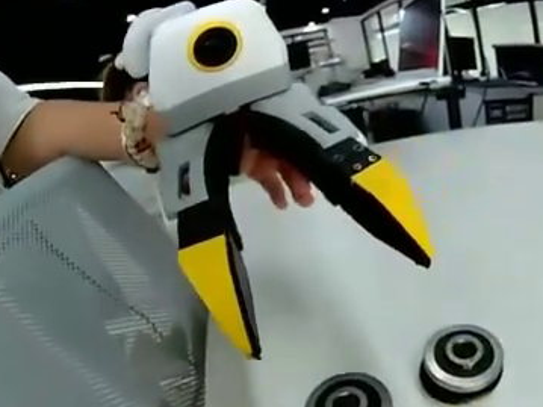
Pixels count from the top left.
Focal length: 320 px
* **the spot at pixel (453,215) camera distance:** 27.8 cm.
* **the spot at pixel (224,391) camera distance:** 17.0 cm.
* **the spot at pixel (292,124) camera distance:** 16.2 cm.
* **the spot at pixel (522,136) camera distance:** 49.3 cm.
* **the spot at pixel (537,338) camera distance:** 12.4 cm.
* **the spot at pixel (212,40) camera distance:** 14.9 cm.
